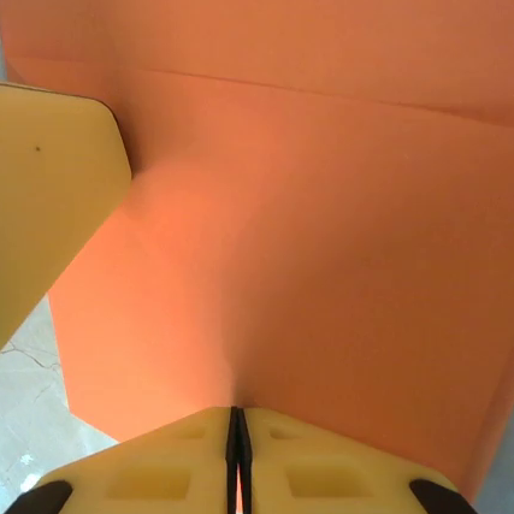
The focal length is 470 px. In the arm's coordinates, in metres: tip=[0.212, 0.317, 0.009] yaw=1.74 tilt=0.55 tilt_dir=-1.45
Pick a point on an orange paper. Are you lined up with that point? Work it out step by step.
Orange paper: at (373, 147)
Going straight down, the gripper lands at: (241, 428)
Error right in the picture ≈ 0.020 m
Error up in the picture ≈ 0.058 m
Picture right, in the arm's axes = (cos(yaw), sin(yaw)) = (cos(1.74), sin(1.74)) = (-0.168, 0.986)
Picture up, in the arm's axes = (-sin(yaw), cos(yaw)) = (-0.986, -0.168)
Move = error right · picture right + error up · picture up = 0.020 · (-0.168, 0.986) + 0.058 · (-0.986, -0.168) = (-0.061, 0.010) m
Target = tip + move = (0.212, 0.317) + (-0.061, 0.010) = (0.151, 0.327) m
Distance to move = √((-0.061)² + 0.010²) = 0.062 m
Lined up (within 0.02 m)? 0.062 ≥ 0.02, so no
